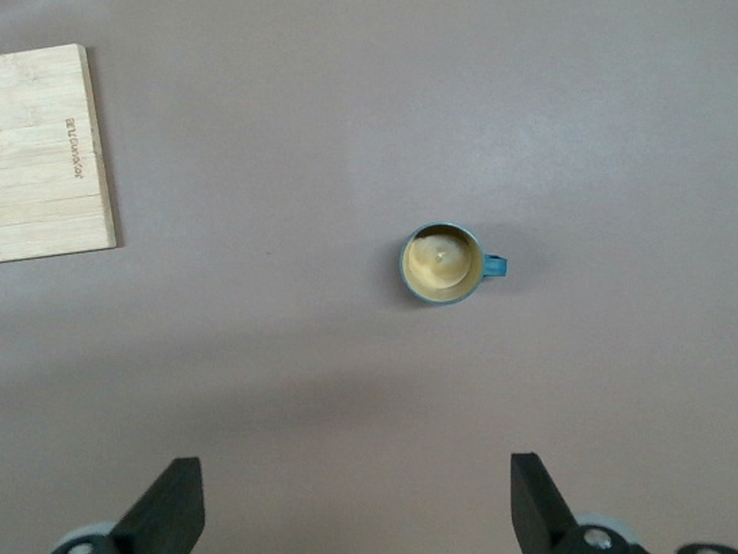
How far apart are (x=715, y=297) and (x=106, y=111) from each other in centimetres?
74.1

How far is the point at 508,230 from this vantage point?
1.940 feet

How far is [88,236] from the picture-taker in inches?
25.18

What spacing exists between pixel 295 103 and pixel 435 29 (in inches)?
7.01

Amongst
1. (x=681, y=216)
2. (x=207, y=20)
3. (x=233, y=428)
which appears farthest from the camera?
(x=233, y=428)

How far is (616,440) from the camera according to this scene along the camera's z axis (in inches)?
23.70

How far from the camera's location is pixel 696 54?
0.544 m

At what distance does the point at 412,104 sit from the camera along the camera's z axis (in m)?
0.589

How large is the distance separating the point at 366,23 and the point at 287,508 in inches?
23.20

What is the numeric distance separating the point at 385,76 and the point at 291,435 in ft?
1.447

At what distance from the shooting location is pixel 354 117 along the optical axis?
0.599m

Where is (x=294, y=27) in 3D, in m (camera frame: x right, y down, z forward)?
(-0.084, -0.284, 0.596)

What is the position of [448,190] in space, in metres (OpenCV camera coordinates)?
(0.092, -0.099, 0.595)

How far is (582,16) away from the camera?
0.555 metres

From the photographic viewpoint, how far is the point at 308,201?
61.7 centimetres

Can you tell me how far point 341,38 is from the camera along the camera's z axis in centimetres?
59.1

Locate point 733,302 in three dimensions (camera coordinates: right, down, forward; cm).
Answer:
(41.1, 2.9, 56.8)

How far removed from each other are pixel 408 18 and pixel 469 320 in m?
0.349

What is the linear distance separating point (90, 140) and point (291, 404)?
0.392m

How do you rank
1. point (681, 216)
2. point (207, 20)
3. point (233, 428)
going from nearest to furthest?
1. point (681, 216)
2. point (207, 20)
3. point (233, 428)

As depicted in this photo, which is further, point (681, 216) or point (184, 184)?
point (184, 184)

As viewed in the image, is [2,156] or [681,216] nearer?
[681,216]

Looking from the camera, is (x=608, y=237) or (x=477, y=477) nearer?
(x=608, y=237)
